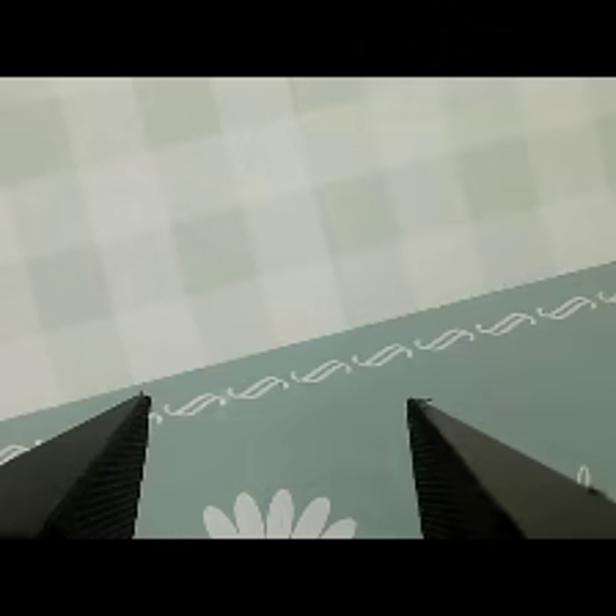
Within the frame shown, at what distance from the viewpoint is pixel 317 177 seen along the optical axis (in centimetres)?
35.3

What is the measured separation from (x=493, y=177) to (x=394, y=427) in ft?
0.48

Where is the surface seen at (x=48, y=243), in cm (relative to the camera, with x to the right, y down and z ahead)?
(-12.6, -4.0, 35.0)

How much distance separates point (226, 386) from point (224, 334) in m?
0.03

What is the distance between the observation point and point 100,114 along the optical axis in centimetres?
34.6

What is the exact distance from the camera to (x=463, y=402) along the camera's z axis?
36.5cm

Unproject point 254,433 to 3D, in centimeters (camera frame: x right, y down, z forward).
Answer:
(-1.8, 6.3, 36.0)

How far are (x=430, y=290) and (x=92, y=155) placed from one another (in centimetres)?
19.4

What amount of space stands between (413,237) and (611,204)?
0.11 meters

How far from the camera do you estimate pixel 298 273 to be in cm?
35.7

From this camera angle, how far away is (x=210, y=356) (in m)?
0.36

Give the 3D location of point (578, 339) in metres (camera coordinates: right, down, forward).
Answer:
(0.162, 0.012, 0.366)

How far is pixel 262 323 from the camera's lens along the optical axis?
35.7 cm

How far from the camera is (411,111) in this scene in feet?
1.16

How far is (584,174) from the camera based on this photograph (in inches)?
14.13

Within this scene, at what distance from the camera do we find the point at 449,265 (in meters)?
0.36

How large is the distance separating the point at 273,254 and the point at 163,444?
0.12 metres

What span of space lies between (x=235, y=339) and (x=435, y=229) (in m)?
0.12
